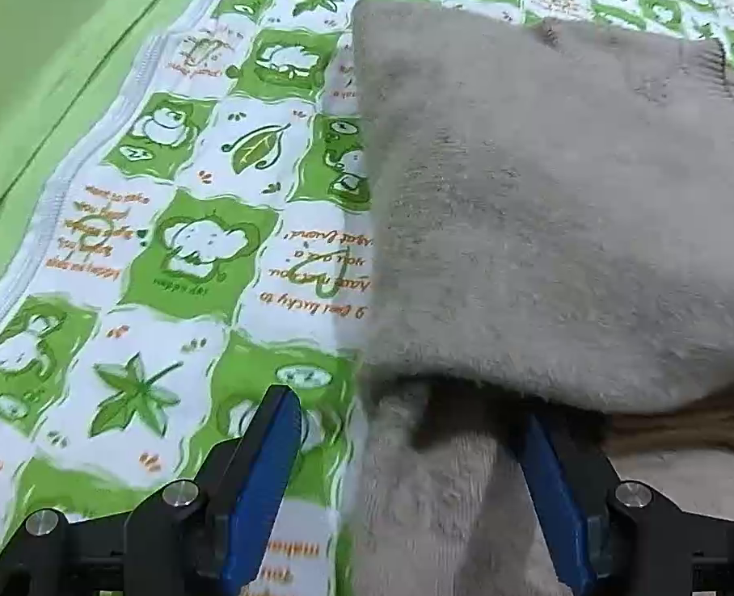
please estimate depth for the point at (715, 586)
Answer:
6.1 cm
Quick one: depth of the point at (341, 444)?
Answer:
12.2 cm
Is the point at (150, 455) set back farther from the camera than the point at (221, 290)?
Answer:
no
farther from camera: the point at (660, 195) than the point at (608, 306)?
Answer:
yes
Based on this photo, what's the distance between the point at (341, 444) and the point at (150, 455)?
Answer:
4.9 cm
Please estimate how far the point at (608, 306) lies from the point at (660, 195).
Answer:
4.9 cm
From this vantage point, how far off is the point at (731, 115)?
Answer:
18.9 cm
